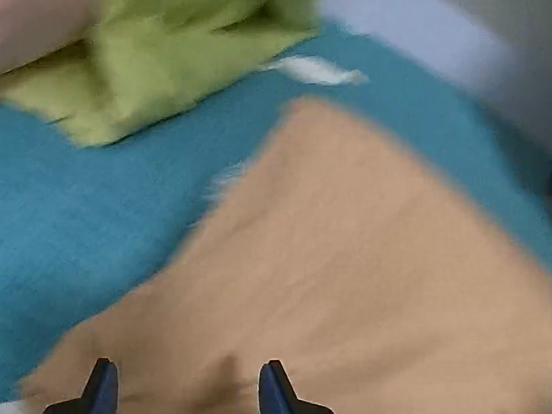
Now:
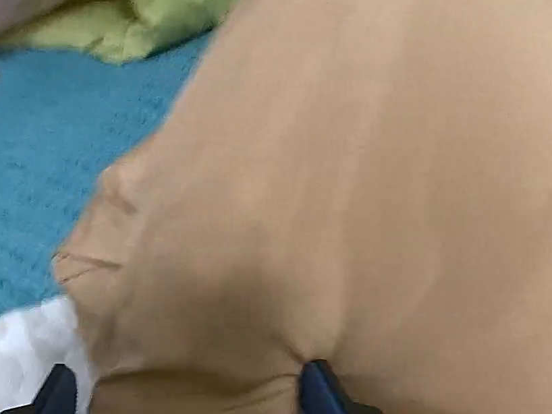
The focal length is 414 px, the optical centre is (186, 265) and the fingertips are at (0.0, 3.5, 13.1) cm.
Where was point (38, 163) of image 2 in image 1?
[3, 260]
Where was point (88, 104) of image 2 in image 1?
[50, 197]
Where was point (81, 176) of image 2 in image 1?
[41, 283]
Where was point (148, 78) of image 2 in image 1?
[106, 175]
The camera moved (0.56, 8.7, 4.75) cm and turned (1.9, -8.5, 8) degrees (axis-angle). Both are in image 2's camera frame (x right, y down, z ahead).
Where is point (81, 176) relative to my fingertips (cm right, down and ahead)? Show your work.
In image 1: (41, 283)
Lens distortion: small
Without the rotation = (41, 283) rotated by (-1.9, 8.5, -8) degrees = (111, 311)
Parallax in y = 311 - 176 = 135 px
Pixels from centre = 311 - 265 = 46 px
Depth = (focal length × move down - pixels from centre × move ahead) / parallax = (414 × 8.7 - 46 × 4.75) / 135 = (3601.8 - 218.5) / 135 = 3383.3 / 135 = 25.1 cm
Right of the camera ≈ -6.6 cm
Down from the camera ≈ -5.6 cm
Offset = (right, down, depth) - fingertips = (-6.6, -5.6, 25.1) - (0.0, 3.5, 13.1) = (-6.6, -9.1, 12.0) cm
Between the fingers? no
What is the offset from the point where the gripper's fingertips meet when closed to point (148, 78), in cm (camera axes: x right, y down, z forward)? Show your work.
In image 1: (106, 175)
Lens distortion: too large to triangulate
Estimated depth ≈ 30.2 cm
Right of the camera ≈ -3.0 cm
Down from the camera ≈ -14.8 cm
Offset = (right, down, depth) - fingertips = (-3.0, -14.8, 30.2) - (0.0, 3.5, 13.1) = (-3.0, -18.3, 17.1) cm
Between the fingers? no
